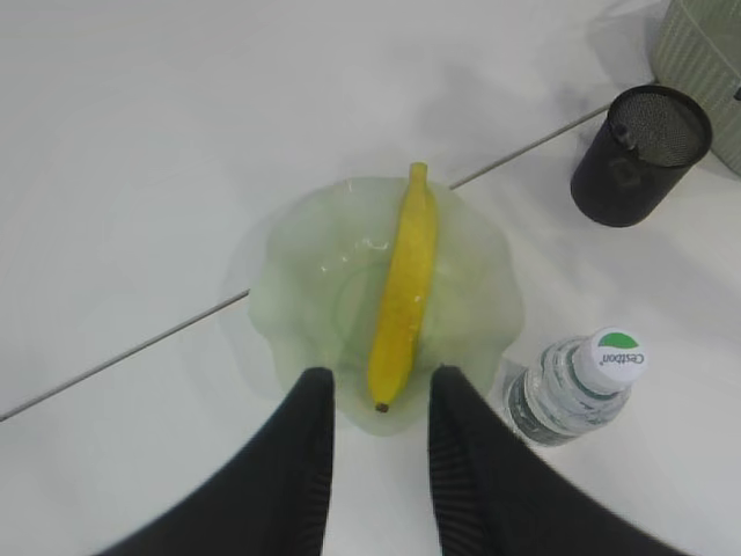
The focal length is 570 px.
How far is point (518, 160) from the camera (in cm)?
57.3
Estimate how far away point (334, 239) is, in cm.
51.3
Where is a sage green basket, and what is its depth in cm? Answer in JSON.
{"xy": [696, 60], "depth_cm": 53.6}
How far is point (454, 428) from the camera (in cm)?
9.2
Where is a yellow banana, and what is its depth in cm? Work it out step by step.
Pixel: (412, 260)
Edge pixels: (381, 411), (428, 188)
Apparent size = sqrt((428 - 381)**2 + (411 - 188)**2) = 228 px
True size ~ 18.5 cm
Distance from the camera = focal length * true size / apparent size = 570 * 18.5 / 228 = 46.2 cm
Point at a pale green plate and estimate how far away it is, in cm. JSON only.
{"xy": [315, 298], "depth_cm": 50.6}
